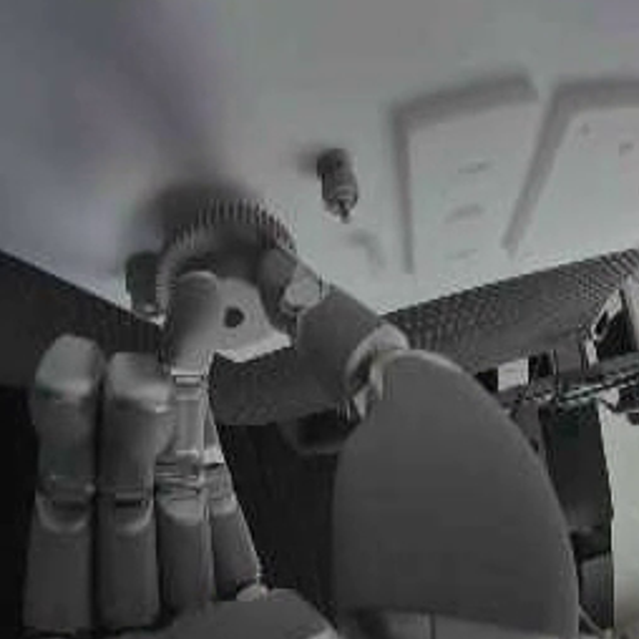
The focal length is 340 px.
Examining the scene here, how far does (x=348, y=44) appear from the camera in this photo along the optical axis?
0.09m

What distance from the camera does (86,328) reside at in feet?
0.62

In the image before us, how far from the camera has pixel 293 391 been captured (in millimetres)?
461

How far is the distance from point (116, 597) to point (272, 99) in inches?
4.81

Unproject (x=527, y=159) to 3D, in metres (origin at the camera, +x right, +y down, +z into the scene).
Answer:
(0.088, -0.057, 0.129)

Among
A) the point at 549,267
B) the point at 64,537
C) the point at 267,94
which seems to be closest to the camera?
the point at 64,537

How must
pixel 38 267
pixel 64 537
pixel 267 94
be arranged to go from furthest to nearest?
1. pixel 38 267
2. pixel 267 94
3. pixel 64 537

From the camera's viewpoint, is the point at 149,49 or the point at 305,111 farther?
the point at 305,111

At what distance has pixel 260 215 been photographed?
0.13 m

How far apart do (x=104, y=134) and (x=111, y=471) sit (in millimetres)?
82

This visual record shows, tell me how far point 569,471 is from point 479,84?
1124 millimetres

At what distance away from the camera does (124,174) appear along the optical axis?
104 mm

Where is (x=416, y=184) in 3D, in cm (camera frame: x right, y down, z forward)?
(4.0, -4.4, 13.5)

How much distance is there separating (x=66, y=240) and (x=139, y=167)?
4.9 cm

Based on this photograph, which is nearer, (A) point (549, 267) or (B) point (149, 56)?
(B) point (149, 56)

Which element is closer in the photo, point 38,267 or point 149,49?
point 149,49

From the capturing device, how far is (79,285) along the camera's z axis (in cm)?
14.5

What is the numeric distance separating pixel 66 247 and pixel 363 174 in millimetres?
127

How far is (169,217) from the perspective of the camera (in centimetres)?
13.0

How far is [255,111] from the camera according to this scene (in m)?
0.10

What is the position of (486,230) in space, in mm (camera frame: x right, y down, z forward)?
(91, -41, 176)

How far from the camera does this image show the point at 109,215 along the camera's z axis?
0.12 m

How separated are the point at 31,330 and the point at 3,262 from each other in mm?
72
